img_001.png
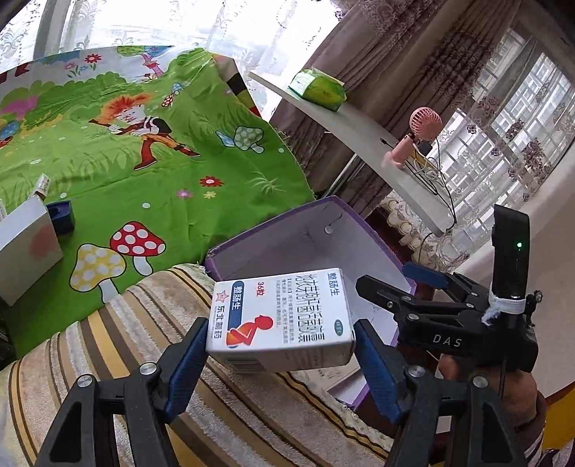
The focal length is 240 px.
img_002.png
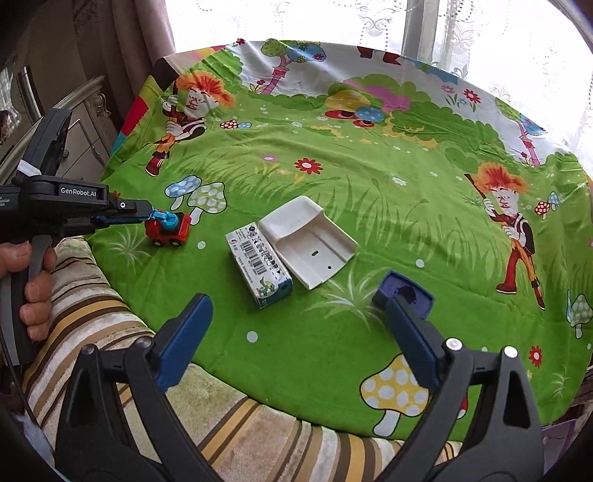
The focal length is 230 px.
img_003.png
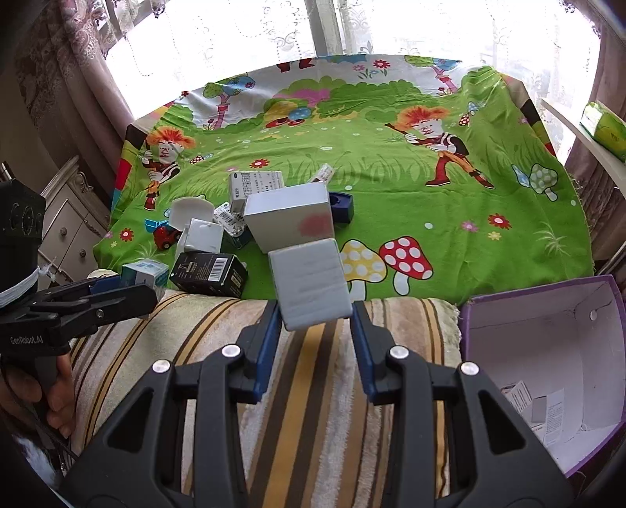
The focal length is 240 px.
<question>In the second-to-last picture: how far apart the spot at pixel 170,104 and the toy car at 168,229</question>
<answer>28 centimetres</answer>
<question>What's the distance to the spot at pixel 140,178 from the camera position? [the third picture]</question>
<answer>43 centimetres</answer>
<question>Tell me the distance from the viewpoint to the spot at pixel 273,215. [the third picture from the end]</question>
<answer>34 centimetres</answer>
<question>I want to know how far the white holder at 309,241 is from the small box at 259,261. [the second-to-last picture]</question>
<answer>6 centimetres</answer>
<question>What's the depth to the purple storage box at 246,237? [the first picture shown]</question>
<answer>30 centimetres</answer>
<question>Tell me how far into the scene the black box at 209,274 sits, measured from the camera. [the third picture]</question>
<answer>23 centimetres</answer>
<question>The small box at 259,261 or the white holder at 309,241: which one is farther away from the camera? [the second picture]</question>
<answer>the white holder</answer>
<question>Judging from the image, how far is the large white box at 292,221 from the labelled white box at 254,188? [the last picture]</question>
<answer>8 centimetres</answer>
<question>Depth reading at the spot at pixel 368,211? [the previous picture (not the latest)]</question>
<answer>25 centimetres</answer>
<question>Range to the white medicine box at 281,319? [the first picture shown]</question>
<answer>10 centimetres</answer>
